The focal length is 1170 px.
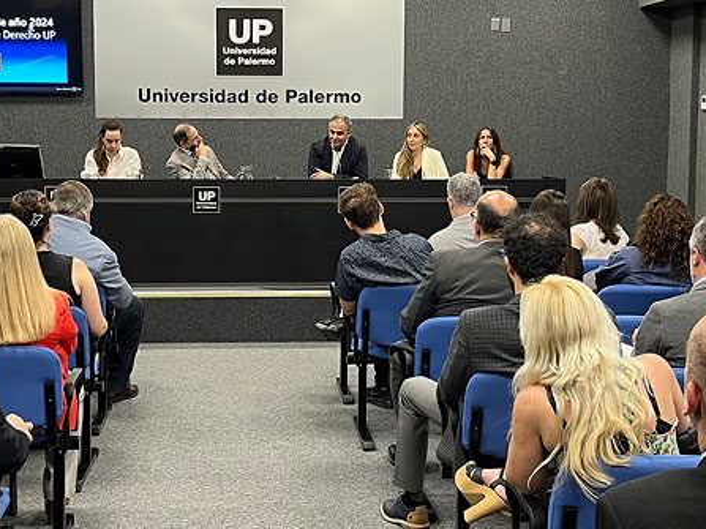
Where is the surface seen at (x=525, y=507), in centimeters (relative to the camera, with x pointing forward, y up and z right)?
(312, -65, 46)

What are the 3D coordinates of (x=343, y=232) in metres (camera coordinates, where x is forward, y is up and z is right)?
(8.28, 0.22, -0.07)

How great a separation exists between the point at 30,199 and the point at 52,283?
370 millimetres

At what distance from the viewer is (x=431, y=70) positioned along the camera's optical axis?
11375 mm

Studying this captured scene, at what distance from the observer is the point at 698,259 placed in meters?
3.93

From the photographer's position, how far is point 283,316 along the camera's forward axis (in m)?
7.97

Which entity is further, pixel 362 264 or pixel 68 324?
pixel 362 264

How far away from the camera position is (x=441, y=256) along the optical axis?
189 inches

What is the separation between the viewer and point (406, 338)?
5253 millimetres

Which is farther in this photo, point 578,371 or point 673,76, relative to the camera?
point 673,76

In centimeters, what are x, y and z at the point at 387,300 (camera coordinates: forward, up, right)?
(549, -17, 16)

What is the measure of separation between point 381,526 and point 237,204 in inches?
163

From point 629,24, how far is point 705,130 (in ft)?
4.35

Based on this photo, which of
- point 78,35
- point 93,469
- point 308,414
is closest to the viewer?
point 93,469

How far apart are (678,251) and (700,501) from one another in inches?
133

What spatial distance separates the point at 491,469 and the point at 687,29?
8.80m

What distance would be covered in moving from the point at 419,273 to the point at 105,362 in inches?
62.6

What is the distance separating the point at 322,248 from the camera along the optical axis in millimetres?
8255

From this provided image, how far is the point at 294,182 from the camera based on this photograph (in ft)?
26.9

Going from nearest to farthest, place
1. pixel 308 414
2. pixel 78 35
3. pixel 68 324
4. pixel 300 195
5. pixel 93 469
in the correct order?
pixel 68 324
pixel 93 469
pixel 308 414
pixel 300 195
pixel 78 35

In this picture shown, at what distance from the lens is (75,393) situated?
174 inches

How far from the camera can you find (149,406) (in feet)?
20.2

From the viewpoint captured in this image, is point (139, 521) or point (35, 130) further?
point (35, 130)
